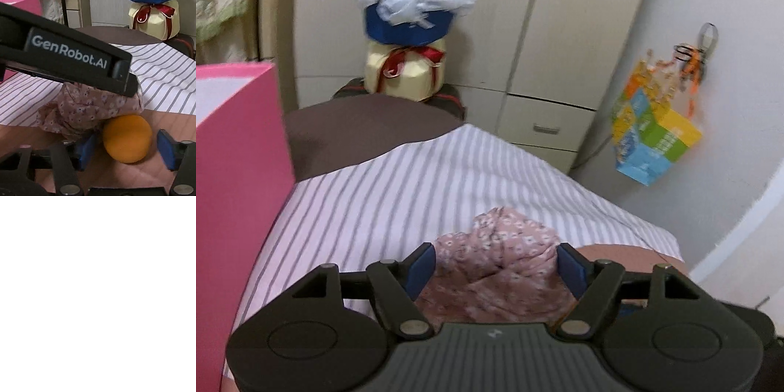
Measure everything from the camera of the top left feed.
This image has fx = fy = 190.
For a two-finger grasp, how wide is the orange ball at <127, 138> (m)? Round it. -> About 0.04 m, judging by the image.
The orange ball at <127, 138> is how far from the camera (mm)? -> Maybe 140 mm.
